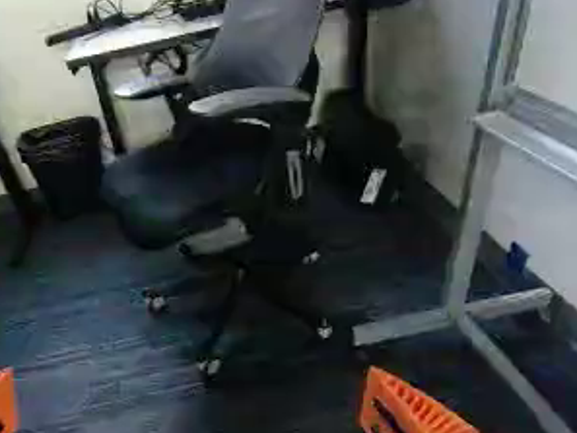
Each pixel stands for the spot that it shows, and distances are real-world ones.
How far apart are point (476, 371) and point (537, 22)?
0.829 meters

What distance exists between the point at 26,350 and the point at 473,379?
1.360 meters

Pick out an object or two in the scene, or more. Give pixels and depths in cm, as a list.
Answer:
- office chair (278, 2): 116.1 cm

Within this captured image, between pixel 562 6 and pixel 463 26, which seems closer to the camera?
pixel 562 6

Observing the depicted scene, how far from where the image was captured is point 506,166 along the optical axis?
1547mm

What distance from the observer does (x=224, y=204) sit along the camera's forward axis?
44.24 inches

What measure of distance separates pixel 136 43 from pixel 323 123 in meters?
1.069

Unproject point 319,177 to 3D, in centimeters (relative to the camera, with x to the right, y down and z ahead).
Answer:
(12.8, -17.3, 231.1)

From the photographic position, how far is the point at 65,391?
1.249 meters

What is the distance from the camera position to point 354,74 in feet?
7.669

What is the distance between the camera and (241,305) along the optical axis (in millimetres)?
1557

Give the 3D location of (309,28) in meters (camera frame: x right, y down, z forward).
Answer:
(0.035, -0.406, 1.106)

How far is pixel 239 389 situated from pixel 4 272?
4.005ft

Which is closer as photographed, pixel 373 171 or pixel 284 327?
pixel 284 327

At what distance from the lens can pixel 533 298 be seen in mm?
1416

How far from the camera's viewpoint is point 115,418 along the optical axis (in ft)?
3.846

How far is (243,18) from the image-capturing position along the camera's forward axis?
1236 mm

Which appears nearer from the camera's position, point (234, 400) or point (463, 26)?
point (234, 400)
